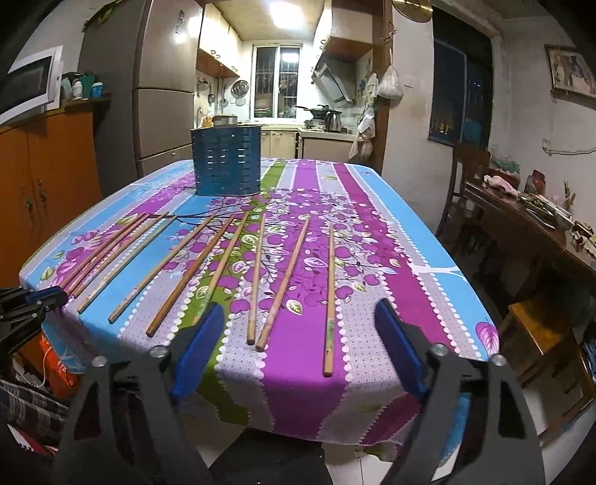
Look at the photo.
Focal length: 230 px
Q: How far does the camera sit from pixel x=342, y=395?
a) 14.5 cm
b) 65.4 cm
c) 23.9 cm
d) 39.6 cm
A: a
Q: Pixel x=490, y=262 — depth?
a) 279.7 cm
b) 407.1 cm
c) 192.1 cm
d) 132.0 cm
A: d
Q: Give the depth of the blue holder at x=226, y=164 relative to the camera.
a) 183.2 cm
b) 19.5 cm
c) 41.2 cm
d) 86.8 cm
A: c
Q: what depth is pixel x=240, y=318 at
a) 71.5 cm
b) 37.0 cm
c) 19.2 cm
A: c
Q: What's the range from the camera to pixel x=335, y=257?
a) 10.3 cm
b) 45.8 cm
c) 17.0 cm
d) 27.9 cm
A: d
